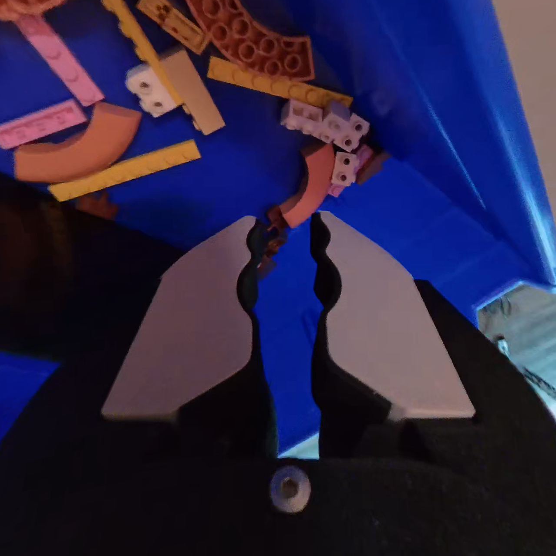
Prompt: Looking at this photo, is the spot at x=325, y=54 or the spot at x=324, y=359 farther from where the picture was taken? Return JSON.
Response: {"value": "spot at x=325, y=54"}

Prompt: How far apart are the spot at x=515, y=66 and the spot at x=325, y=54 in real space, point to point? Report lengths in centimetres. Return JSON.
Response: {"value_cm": 10.4}

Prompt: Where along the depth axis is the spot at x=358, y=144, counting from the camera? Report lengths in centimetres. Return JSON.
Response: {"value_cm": 17.0}

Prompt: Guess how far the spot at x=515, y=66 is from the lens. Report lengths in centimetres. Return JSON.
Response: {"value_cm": 15.9}

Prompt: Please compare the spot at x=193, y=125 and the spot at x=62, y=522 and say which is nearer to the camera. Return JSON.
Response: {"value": "spot at x=62, y=522"}

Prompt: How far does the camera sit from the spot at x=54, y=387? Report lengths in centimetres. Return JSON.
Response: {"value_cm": 7.1}

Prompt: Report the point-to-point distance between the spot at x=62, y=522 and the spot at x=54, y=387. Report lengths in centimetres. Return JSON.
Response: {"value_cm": 2.7}

